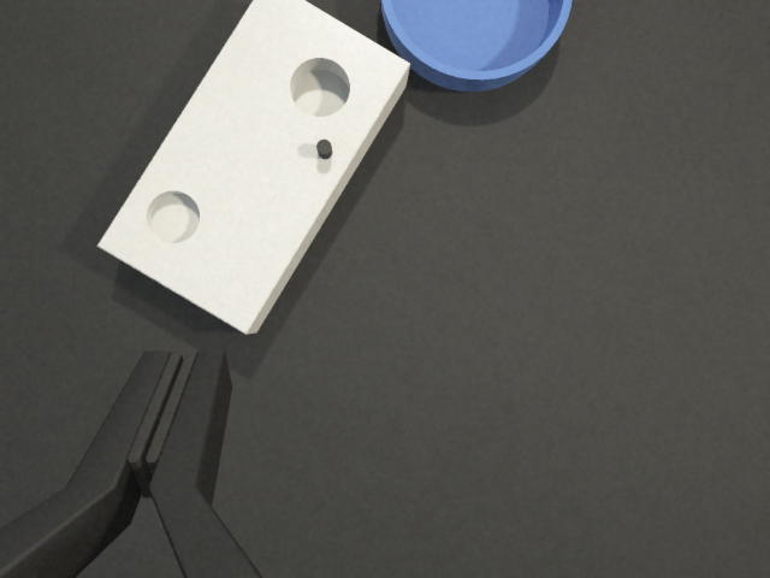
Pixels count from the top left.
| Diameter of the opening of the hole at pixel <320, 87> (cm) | 2.0 cm |
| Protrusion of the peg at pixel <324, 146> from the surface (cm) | 0.6 cm |
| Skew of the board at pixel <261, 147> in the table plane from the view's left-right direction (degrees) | 59 deg |
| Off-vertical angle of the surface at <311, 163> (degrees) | 90 deg |
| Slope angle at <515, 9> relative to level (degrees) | 0 deg |
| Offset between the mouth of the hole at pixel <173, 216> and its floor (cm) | 0.4 cm |
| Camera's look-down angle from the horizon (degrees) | 86 deg |
